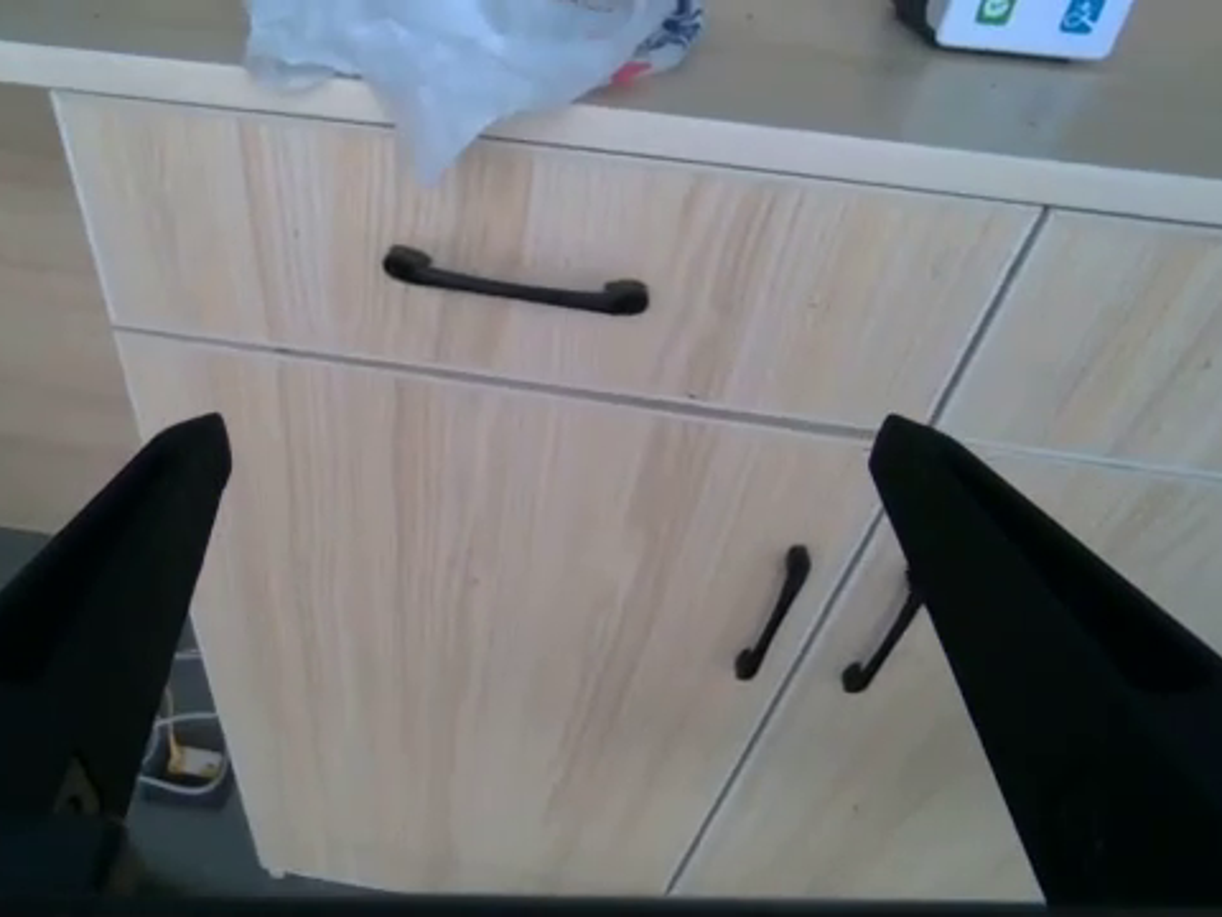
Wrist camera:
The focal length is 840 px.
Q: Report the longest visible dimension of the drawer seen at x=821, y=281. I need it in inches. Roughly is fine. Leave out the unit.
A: 17
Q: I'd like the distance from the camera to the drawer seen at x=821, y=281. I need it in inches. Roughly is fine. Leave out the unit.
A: 15
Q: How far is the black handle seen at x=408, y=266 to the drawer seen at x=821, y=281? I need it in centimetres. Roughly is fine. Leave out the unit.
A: 19
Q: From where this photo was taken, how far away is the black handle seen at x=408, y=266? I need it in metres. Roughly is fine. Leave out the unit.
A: 0.40
